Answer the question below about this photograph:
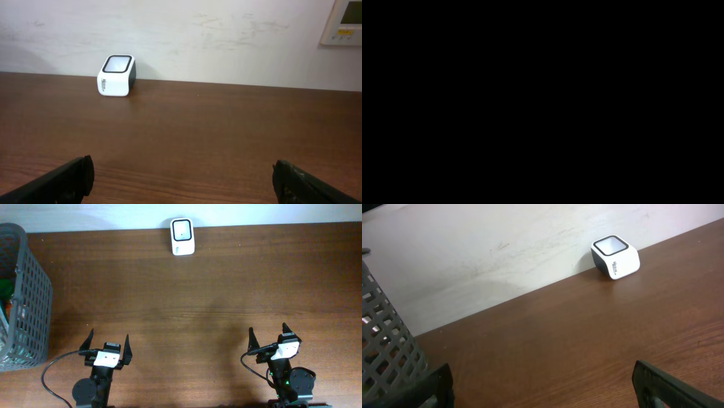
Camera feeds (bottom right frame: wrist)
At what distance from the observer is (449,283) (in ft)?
1.975

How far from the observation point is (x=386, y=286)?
58.2 cm

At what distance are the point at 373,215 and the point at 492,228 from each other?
0.314m

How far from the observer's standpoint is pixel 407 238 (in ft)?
1.730

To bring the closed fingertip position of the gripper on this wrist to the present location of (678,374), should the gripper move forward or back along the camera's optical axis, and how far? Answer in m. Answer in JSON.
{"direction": "forward", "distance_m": 0.140}

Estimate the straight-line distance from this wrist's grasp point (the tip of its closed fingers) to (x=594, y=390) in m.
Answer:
0.196

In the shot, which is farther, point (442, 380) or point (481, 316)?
point (481, 316)

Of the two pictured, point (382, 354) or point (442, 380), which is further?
point (382, 354)

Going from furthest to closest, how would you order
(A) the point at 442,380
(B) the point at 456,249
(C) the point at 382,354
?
(B) the point at 456,249
(C) the point at 382,354
(A) the point at 442,380

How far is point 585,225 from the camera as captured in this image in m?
0.562

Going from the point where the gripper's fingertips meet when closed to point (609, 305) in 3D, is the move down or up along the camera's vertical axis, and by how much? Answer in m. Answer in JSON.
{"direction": "up", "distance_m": 0.035}

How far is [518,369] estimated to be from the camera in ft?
1.123

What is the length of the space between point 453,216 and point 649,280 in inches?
21.64

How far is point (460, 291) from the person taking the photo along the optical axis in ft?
2.029

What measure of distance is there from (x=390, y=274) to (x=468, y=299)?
23.9 cm

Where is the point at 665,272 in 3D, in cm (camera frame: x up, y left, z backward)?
(8.3, -29.9, -44.4)

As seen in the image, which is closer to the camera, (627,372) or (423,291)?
(627,372)

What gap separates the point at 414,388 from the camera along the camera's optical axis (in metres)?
0.069

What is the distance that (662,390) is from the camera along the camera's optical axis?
0.072 m

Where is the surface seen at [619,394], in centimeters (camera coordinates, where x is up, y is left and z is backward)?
(-11.6, -10.0, -24.0)

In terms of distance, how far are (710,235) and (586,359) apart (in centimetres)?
54.3

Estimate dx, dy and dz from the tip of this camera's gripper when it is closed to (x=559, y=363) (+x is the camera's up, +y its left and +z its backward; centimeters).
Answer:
(-6.6, -2.9, -22.4)

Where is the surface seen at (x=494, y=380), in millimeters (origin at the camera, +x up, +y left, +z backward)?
(-137, 90, -336)

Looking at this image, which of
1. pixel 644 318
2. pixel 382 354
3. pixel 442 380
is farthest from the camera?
pixel 644 318

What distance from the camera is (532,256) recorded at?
590mm

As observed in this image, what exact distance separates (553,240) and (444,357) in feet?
1.483

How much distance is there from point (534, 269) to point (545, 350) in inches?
12.90
